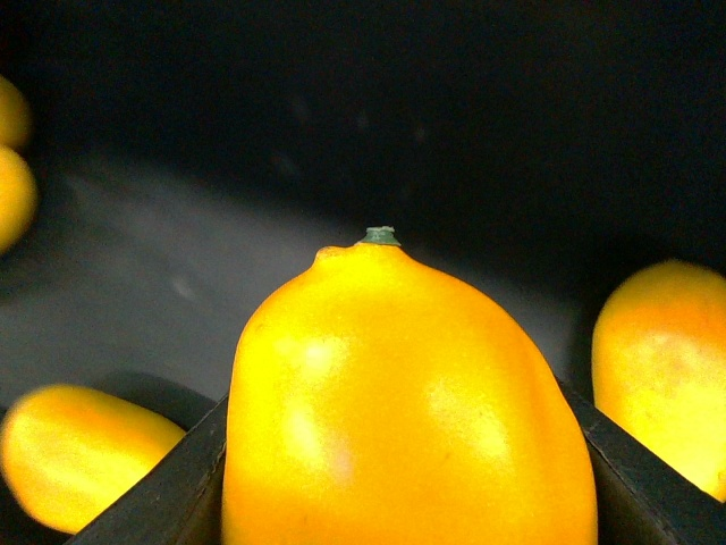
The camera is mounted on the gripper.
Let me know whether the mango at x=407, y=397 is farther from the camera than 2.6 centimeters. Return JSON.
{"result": true}
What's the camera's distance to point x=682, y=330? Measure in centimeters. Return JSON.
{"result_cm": 18.1}
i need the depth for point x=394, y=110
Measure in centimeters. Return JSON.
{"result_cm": 28.8}
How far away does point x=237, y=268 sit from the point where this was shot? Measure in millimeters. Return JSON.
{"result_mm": 272}
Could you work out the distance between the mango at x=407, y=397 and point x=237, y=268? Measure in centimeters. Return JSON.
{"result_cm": 22.5}
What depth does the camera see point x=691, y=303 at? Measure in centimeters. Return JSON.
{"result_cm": 18.5}
